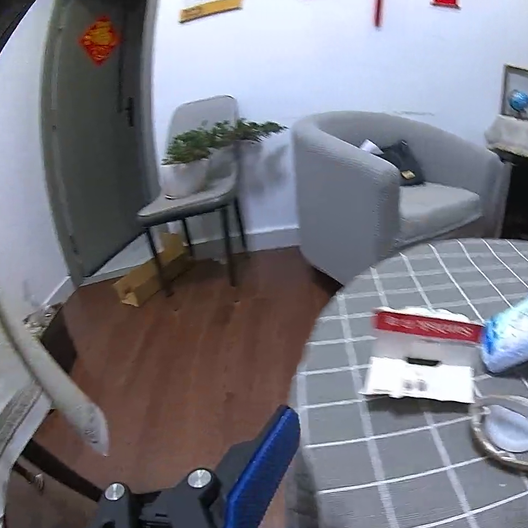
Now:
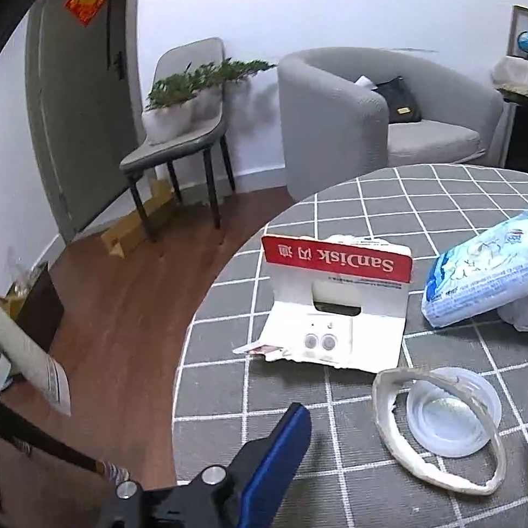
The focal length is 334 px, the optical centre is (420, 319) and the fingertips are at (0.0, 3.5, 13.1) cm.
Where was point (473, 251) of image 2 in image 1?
[514, 318]
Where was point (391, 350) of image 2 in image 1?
[466, 388]
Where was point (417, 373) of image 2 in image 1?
[494, 400]
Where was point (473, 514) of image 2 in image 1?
out of view
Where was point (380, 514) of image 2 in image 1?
[479, 491]
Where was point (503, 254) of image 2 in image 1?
out of view
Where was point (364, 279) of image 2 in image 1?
[449, 341]
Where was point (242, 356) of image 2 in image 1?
[356, 398]
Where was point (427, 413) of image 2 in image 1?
[499, 426]
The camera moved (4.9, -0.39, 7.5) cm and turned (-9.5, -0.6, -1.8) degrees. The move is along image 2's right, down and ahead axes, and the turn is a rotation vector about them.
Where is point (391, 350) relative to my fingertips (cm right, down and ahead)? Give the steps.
In image 1: (466, 388)
Lens distortion: small
With the camera's turn undone = (466, 388) rotated by (9.5, 0.6, 1.8) degrees = (467, 333)
Shift in x = 467 - 391 = 76 px
Pixels from centre = 467 - 420 = 47 px
Depth = (focal length · move right - pixels from centre · move ahead) / shift = (334 · 4.9 - 47 · 7.5) / 76 = (1636.6 - 352.5) / 76 = 1284.1 / 76 = 16.9 cm
Right of the camera = (x - centre x) · depth / focal length = (391 - 420) · 16.9 / 334 = -1.5 cm
Down from the camera = (y - centre y) · depth / focal length = (350 - 319) · 16.9 / 334 = 1.6 cm
Offset = (right, down, depth) - fingertips = (-1.5, 1.6, 16.9) - (0.0, 3.5, 13.1) = (-1.5, -1.9, 3.8) cm
Between the fingers? no
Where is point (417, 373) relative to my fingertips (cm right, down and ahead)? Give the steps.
In image 1: (494, 400)
Lens distortion: small
With the camera's turn undone = (494, 400) rotated by (9.5, 0.6, 1.8) degrees = (494, 346)
Shift in x = 494 - 417 = 77 px
Pixels from centre = 494 - 420 = 74 px
Depth = (focal length · move right - pixels from centre · move ahead) / shift = (334 · 4.9 - 74 · 7.5) / 77 = (1636.6 - 555) / 77 = 1081.6 / 77 = 14.0 cm
Right of the camera = (x - centre x) · depth / focal length = (417 - 420) · 14.0 / 334 = -0.1 cm
Down from the camera = (y - centre y) · depth / focal length = (373 - 319) · 14.0 / 334 = 2.3 cm
Offset = (right, down, depth) - fingertips = (-0.1, 2.3, 14.0) - (0.0, 3.5, 13.1) = (-0.1, -1.2, 0.9) cm
Between the fingers? maybe
